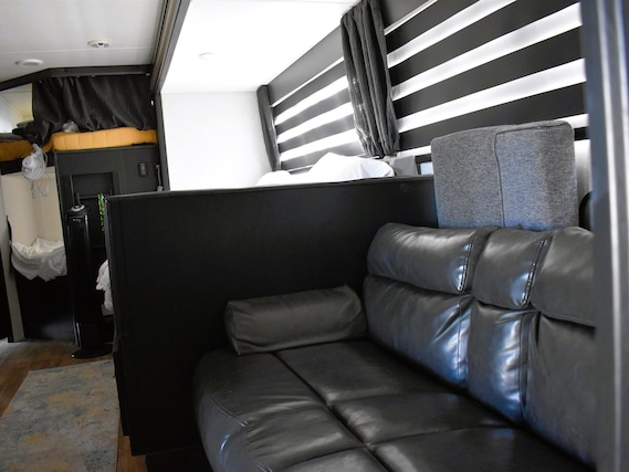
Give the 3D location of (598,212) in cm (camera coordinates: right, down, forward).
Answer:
(15, -1, 30)

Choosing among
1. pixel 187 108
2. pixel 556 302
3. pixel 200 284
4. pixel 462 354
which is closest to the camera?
pixel 556 302

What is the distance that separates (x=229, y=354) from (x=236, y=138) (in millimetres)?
3430

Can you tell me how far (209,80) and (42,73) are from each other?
5.43ft

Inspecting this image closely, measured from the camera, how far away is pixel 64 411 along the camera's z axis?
3.26 m

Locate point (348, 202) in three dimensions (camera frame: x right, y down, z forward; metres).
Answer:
(0.15, -0.15, 2.54)

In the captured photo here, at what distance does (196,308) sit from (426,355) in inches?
39.1

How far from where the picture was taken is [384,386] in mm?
1783

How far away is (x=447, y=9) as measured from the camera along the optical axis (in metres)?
2.48

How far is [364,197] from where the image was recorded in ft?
8.38

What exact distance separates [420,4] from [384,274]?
1269 mm

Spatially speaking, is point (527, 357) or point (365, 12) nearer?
point (527, 357)

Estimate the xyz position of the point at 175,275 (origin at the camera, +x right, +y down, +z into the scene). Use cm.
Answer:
(-57, 16, 234)

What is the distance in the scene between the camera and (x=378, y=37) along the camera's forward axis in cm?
294

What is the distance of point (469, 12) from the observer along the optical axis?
2.34 meters

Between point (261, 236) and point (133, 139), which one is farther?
point (133, 139)

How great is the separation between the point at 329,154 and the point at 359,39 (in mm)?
690

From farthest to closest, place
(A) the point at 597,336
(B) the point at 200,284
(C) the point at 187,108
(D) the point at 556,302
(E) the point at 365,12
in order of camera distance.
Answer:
(C) the point at 187,108 > (E) the point at 365,12 > (B) the point at 200,284 > (D) the point at 556,302 > (A) the point at 597,336

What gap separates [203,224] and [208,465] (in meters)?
0.99

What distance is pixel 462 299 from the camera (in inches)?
69.4

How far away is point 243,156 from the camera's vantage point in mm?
5390

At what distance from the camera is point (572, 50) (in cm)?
185
